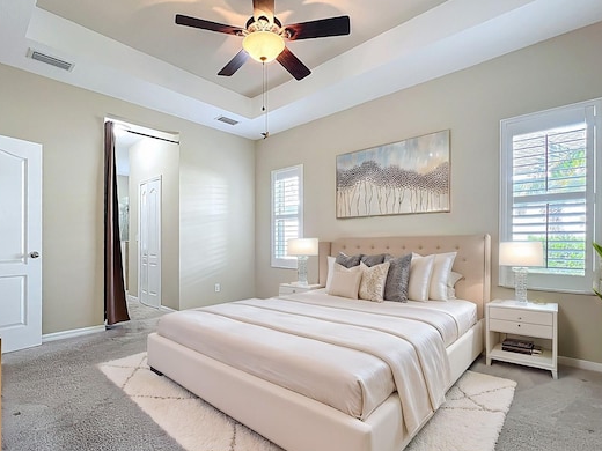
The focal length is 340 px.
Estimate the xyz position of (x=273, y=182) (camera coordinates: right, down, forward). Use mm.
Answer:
(-469, -712, 5657)

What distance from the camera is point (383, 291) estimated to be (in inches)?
131

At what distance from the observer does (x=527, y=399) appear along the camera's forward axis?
2441 mm

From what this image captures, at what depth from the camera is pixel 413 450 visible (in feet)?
5.90

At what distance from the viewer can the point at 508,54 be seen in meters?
3.51

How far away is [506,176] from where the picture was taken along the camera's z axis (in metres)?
3.47

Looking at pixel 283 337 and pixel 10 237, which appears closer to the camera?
pixel 283 337

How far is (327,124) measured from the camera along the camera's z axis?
4.96 m

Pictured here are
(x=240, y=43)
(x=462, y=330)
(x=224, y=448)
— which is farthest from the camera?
(x=240, y=43)

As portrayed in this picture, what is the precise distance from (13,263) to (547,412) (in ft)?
15.4

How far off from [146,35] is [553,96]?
3941 millimetres

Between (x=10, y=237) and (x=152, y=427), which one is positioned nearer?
(x=152, y=427)

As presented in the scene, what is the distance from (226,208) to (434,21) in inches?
146

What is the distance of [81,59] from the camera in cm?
331

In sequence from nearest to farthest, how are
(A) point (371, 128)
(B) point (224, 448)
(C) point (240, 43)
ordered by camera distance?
(B) point (224, 448) → (C) point (240, 43) → (A) point (371, 128)

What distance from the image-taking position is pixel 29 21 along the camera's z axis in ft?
9.19

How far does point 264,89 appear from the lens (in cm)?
473

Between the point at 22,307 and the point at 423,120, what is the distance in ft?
15.7

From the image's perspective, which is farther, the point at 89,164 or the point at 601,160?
the point at 89,164

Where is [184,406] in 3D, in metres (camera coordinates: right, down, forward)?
(-0.79, 1.23, 2.19)

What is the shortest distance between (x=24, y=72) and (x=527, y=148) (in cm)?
516

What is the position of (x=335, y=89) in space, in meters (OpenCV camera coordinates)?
(0.39, -1.60, 4.12)

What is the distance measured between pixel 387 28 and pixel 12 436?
4.38 m
